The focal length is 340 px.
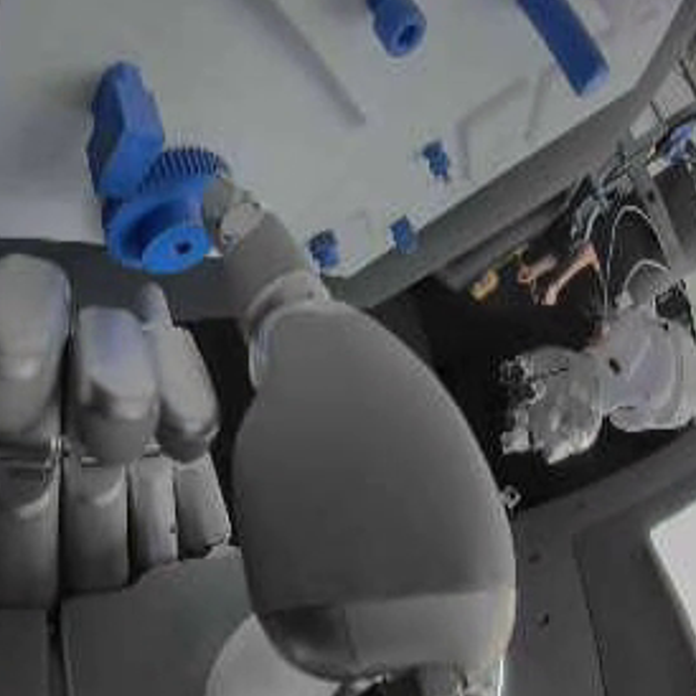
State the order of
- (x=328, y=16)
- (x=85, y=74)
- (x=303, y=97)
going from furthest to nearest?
(x=303, y=97) → (x=328, y=16) → (x=85, y=74)

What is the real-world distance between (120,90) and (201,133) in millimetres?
47

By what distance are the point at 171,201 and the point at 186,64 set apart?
0.045 meters

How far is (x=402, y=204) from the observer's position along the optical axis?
0.293 m

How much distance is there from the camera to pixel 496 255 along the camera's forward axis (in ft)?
4.954

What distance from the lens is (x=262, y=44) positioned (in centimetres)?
8.7

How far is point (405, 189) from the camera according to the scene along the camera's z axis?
263mm

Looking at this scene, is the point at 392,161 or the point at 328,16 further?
the point at 392,161

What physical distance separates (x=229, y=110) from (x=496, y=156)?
24.5 centimetres

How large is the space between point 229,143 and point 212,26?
0.051 m

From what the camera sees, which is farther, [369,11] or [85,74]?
[369,11]

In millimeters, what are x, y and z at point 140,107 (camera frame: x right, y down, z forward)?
(-47, -49, 66)

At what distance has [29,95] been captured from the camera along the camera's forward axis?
5.3cm

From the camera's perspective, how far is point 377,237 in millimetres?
339

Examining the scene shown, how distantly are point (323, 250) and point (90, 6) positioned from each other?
0.211 meters

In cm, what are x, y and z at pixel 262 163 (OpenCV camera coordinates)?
(-3.6, -6.9, 14.7)

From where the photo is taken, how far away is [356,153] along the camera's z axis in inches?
7.16

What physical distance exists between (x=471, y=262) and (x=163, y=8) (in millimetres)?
1618

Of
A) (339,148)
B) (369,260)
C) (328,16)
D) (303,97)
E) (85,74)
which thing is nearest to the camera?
(85,74)

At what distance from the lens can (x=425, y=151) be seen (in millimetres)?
217

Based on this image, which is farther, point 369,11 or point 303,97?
point 303,97

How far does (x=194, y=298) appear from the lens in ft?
0.835

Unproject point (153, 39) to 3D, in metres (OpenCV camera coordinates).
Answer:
(-0.046, -0.067, 0.066)
